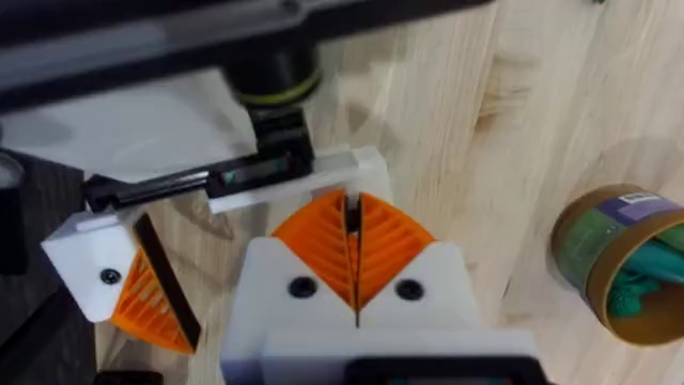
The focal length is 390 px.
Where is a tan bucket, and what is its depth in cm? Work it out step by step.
Location: (593, 251)
Endpoints: (616, 185), (616, 336)
Apparent span = 336 - 185 = 151 px
Physical span ≈ 15.1 cm
Distance = focal length · physical span / apparent span = 390 · 15.1 / 151 = 39.0 cm
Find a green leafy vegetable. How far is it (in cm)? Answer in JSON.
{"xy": [644, 280], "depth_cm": 38.1}
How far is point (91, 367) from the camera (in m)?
1.520
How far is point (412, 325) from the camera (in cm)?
12.5
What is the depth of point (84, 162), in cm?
12.6
